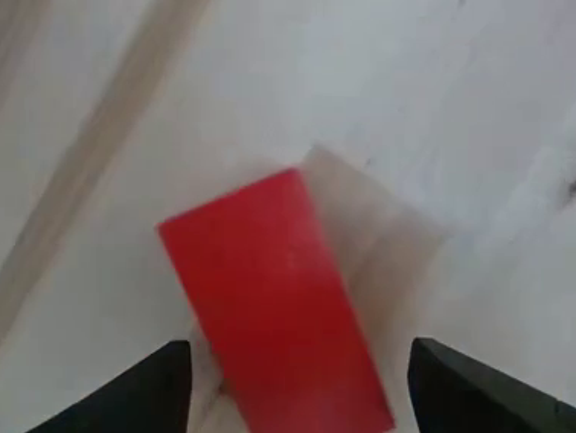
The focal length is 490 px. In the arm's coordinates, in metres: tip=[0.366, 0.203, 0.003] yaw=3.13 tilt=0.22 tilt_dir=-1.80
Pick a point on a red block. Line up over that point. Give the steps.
Red block: pixel (276, 319)
Going straight down, the gripper lands at: (303, 362)
Gap right in the image ≈ -0.007 m
Gap up in the image ≈ 0.012 m
Image right, in the arm's axes = (cos(yaw), sin(yaw)) = (cos(3.13), sin(3.13)) = (-1.000, 0.012)
Image up, in the arm's axes = (-sin(yaw), cos(yaw)) = (-0.012, -1.000)
Move = gap right × image right + gap up × image up = -0.007 × (-1.000, 0.012) + 0.012 × (-0.012, -1.000) = (0.007, -0.012) m
New position = tip + move = (0.366, 0.203) + (0.007, -0.012) = (0.373, 0.191) m
Distance to move = √(0.007² + (-0.012)²) = 0.014 m
Lined up before the move (within 0.02 m)? 0.014 < 0.02, so yes
